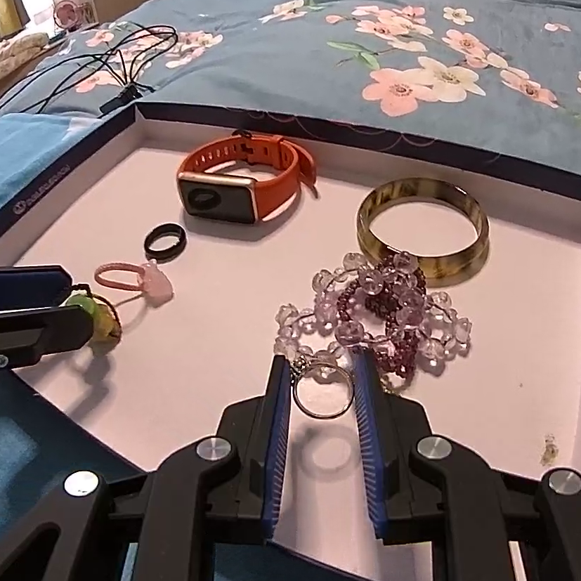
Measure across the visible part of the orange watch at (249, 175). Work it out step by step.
Real size ~ 7.0 cm
Edge pixels: (183, 202), (308, 153)
Size in the image = sqrt((308 - 183)**2 + (202 - 153)**2) = 134 px
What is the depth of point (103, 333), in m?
0.16
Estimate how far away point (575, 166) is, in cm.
34.1
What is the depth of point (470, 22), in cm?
67.0
